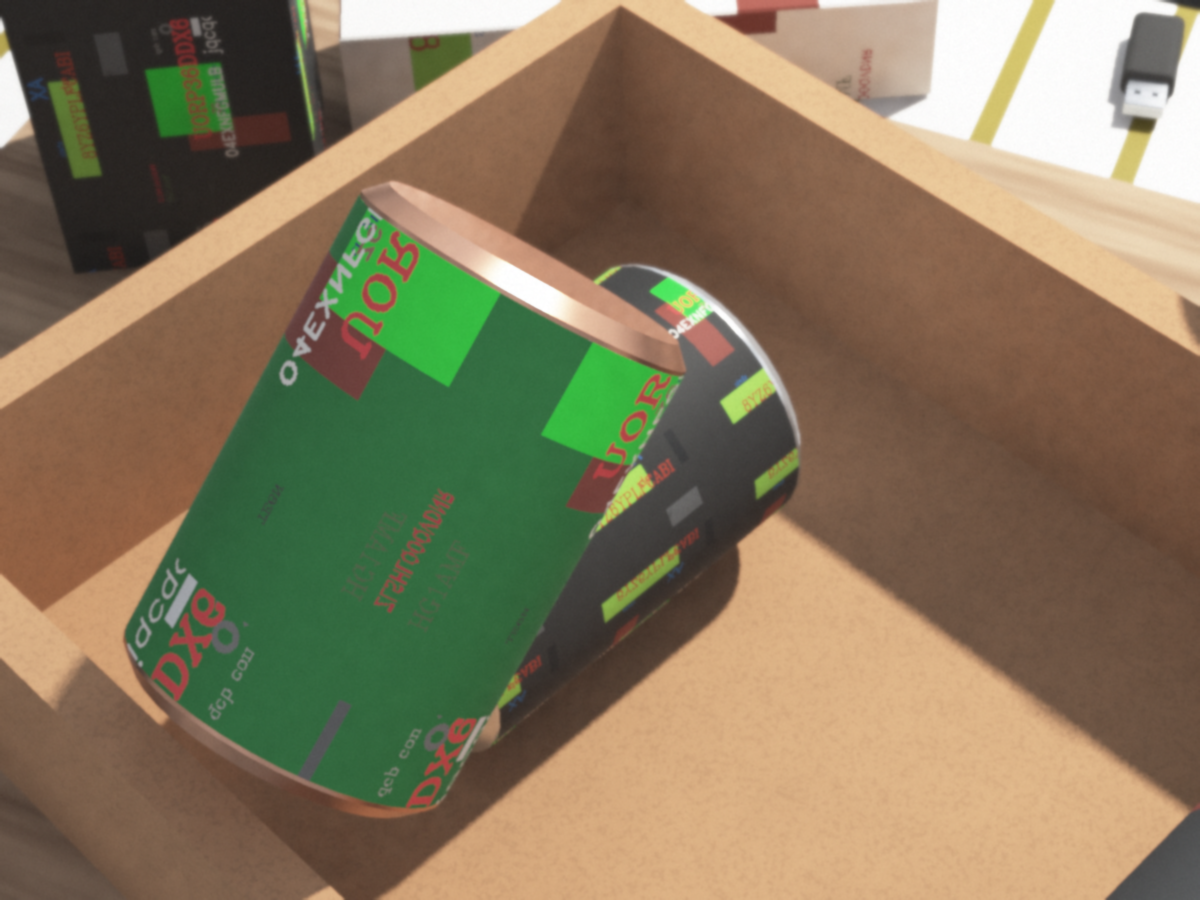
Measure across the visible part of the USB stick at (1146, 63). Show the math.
Physical size ≈ 1.6 cm
Edge pixels: (1124, 60), (1178, 69)
Apparent size = sqrt((1178 - 1124)^2 + (69 - 60)^2) = 55 px
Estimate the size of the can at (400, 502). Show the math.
Physical size ≈ 12.1 cm
Edge pixels: (251, 772), (540, 251)
Apparent size = sqrt((540 - 251)^2 + (772 - 251)^2) = 596 px
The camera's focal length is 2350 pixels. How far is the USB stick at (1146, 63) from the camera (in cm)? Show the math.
Depth = focal length * physical size / apparent size = 2350 * 1.6 / 55 = 68.4 cm
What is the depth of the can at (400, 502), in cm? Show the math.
Depth = focal length * physical size / apparent size = 2350 * 12.1 / 596 = 47.7 cm
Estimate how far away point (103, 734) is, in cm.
48.9
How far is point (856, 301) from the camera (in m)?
0.638
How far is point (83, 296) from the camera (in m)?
0.681
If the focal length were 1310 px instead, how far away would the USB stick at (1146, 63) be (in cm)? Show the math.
Depth = focal length * physical size / apparent size = 1310 * 1.6 / 55 = 38.1 cm
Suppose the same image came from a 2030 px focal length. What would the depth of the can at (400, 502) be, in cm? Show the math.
Depth = focal length * physical size / apparent size = 2030 * 12.1 / 596 = 41.2 cm
